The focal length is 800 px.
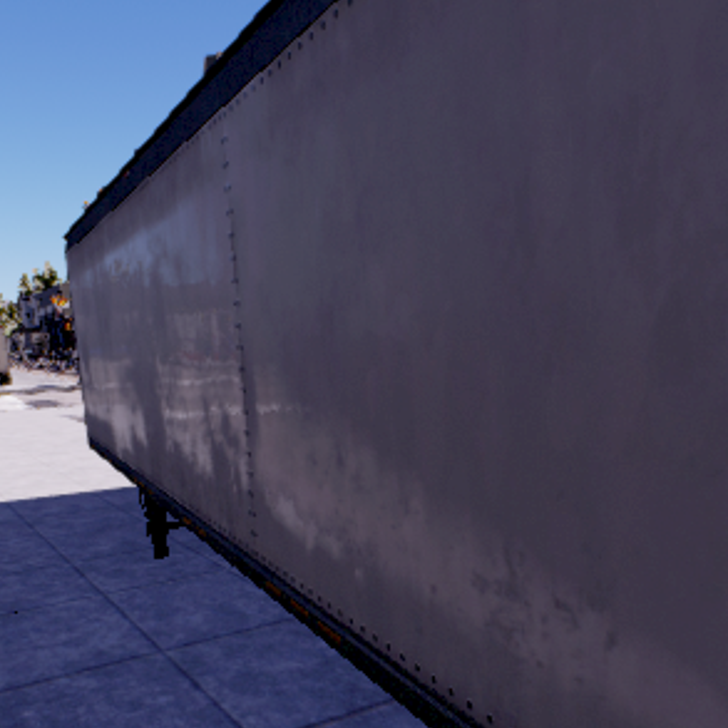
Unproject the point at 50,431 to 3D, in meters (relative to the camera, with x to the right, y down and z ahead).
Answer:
(-8.65, 1.99, 22.14)

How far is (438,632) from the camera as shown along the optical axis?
272 cm

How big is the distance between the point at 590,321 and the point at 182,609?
5.69 m

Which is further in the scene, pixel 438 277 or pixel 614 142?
pixel 438 277

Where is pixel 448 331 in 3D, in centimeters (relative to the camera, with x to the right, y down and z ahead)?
(27, -8, 259)

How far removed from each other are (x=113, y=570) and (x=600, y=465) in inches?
283

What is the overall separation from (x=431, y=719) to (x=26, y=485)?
12349 mm

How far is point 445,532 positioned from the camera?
265 cm

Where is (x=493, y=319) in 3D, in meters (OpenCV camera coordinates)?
(0.38, -0.11, 2.37)

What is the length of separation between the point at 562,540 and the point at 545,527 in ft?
0.25

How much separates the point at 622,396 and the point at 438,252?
92 centimetres

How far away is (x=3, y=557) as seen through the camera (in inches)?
346

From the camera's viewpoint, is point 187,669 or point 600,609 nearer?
point 600,609

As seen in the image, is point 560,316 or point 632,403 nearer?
point 632,403

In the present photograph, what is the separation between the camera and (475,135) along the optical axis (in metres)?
2.42

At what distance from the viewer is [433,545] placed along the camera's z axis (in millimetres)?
2725

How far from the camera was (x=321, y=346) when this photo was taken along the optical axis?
3523 millimetres

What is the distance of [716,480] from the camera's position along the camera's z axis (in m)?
1.65

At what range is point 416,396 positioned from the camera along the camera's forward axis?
2.79m

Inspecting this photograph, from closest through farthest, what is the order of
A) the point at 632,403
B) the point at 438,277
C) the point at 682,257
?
1. the point at 682,257
2. the point at 632,403
3. the point at 438,277

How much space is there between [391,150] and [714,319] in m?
1.49

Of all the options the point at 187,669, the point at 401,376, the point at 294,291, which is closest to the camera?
the point at 401,376

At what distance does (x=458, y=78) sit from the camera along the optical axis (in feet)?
8.17
